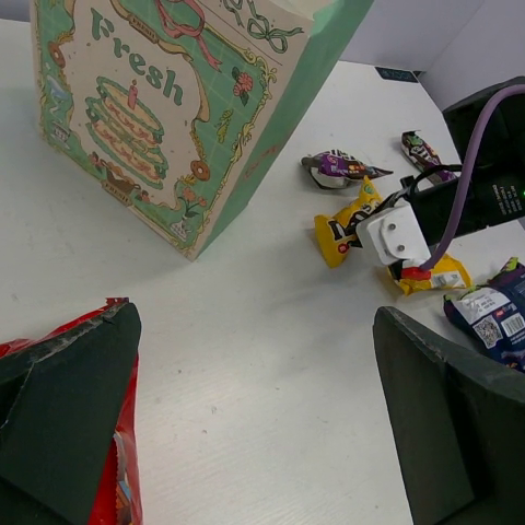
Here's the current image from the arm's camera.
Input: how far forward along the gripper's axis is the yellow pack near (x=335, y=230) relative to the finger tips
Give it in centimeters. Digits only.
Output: 27.2
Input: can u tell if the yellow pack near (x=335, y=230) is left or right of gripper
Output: right
